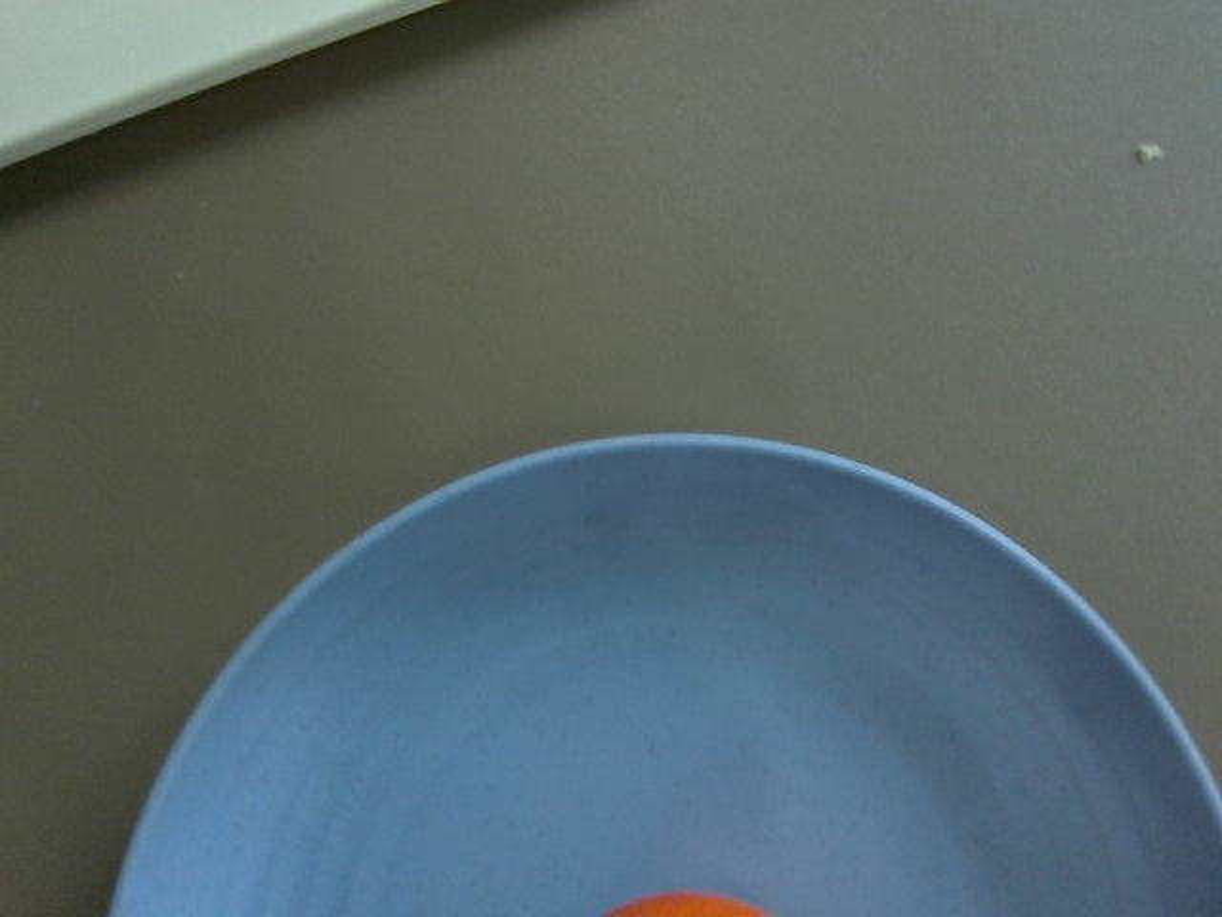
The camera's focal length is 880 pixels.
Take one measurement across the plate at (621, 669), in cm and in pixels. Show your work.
True size ≈ 18.3 cm
Opposite edges: (220, 676), (1148, 676)
Apparent size = 1148 - 220 = 928 px
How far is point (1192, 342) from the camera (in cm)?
21.3
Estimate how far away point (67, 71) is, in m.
0.22
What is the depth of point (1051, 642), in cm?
18.2
